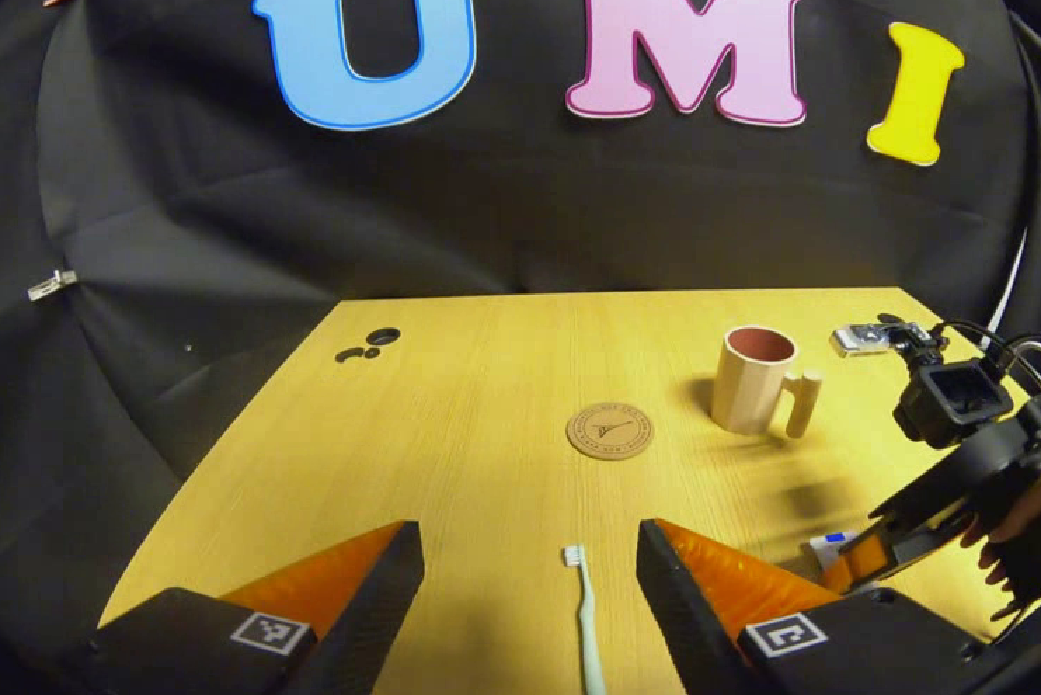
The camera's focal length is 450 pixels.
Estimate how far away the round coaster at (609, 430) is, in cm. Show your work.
Actual size ~ 9.0 cm
Edge pixels: (566, 431), (653, 431)
Size in pixels = 653 - 566 = 87 px
Distance = focal length * actual size / size in pixels = 450 * 9.0 / 87 = 46.6 cm
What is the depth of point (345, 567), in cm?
10.5
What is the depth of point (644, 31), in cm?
42.9
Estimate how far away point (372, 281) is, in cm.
69.4
